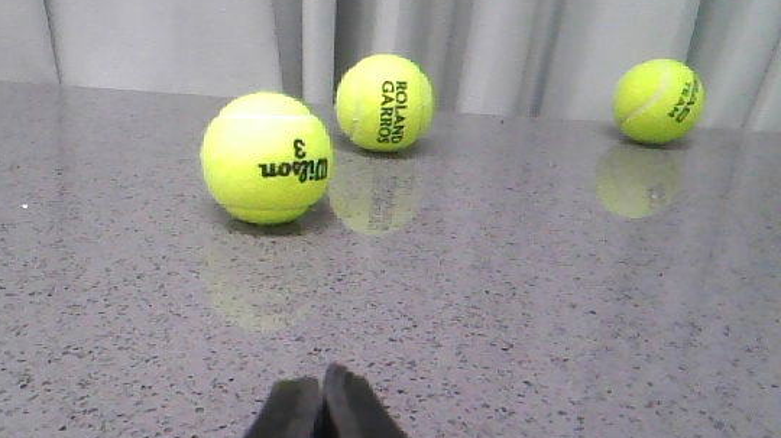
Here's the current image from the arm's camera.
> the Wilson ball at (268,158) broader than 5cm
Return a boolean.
True
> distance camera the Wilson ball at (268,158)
13.3in.
